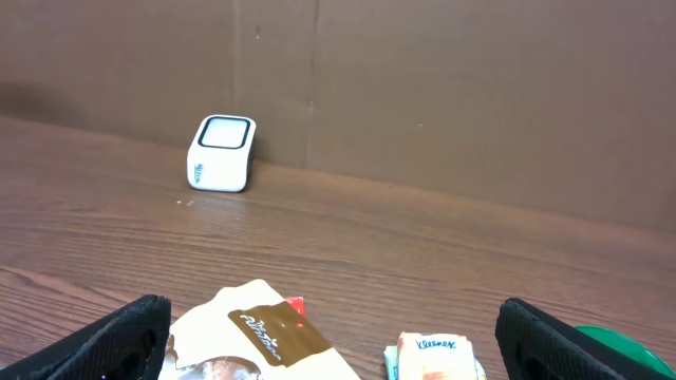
Only counting the approach direction, the tan packet at (x=243, y=338) is forward of the fingertip plane by 12 cm.
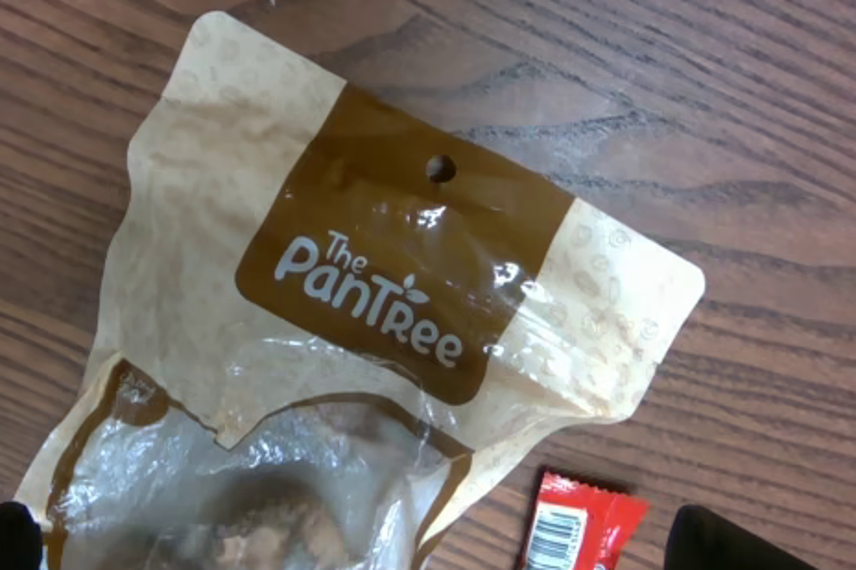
Only counting the approach direction, the printed barcode at (x=558, y=528) is forward of the fingertip plane by 7 cm.
